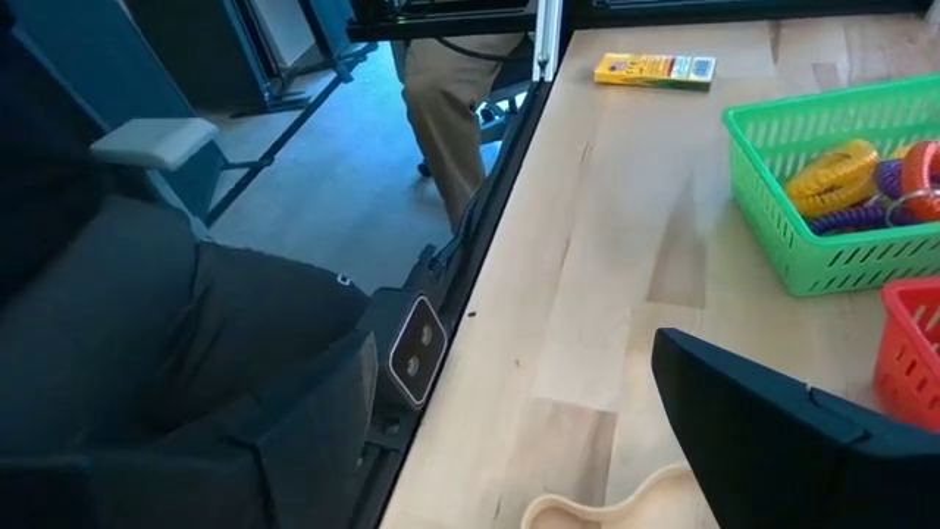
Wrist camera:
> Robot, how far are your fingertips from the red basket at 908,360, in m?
Close to 0.168 m.
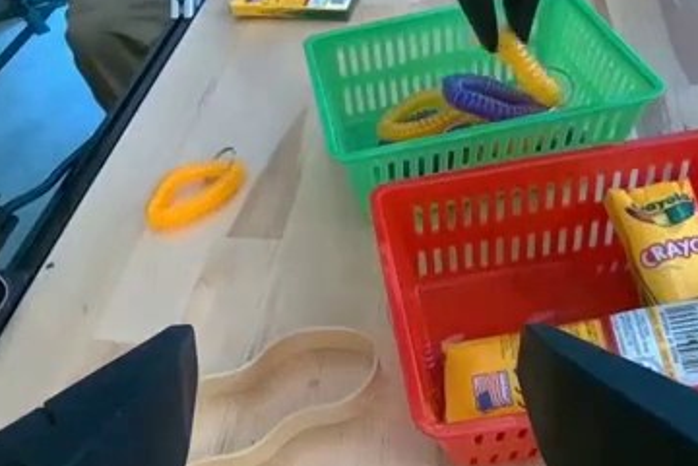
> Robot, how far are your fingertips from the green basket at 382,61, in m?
Close to 0.282 m.
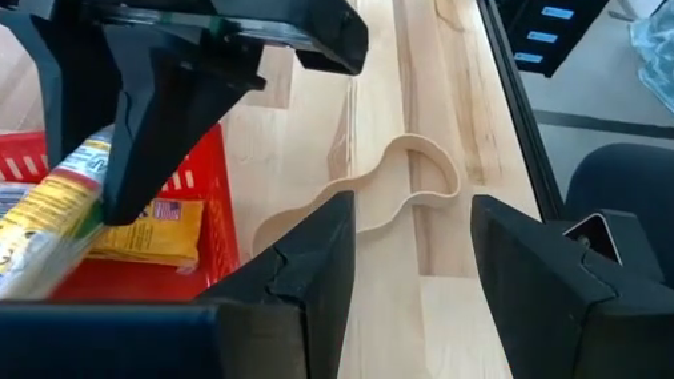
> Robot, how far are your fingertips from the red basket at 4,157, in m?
Close to 0.206 m.
